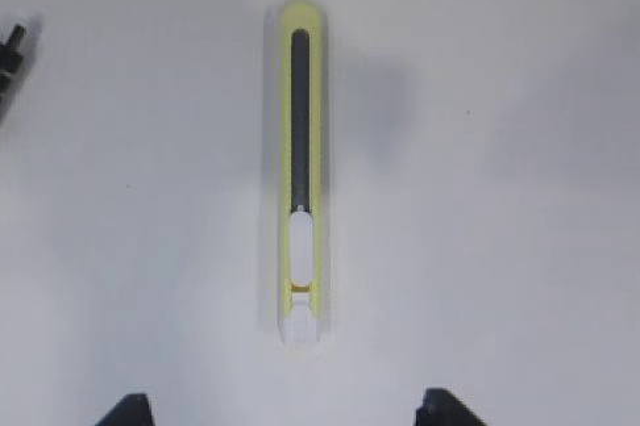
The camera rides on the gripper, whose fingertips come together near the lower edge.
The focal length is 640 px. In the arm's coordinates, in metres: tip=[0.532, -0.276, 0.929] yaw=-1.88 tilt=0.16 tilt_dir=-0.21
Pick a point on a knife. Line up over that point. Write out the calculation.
Knife: at (296, 168)
Going straight down, the gripper lands at: (278, 256)
Offset right in the image: about 0.006 m
Offset up in the image: about 0.032 m
Image right, in the arm's axes = (cos(yaw), sin(yaw)) = (cos(-1.88), sin(-1.88)) = (-0.304, -0.953)
Image up, in the arm's axes = (-sin(yaw), cos(yaw)) = (0.953, -0.304)
Move = offset right * image right + offset up * image up = 0.006 * (-0.304, -0.953) + 0.032 * (0.953, -0.304) = (0.029, -0.015) m
New position = tip + move = (0.532, -0.276) + (0.029, -0.015) = (0.561, -0.291) m
Distance to move = sqrt(0.029^2 + (-0.015)^2) = 0.033 m
Lined up before the move (within 0.02 m)? 0.033 >= 0.02, so no
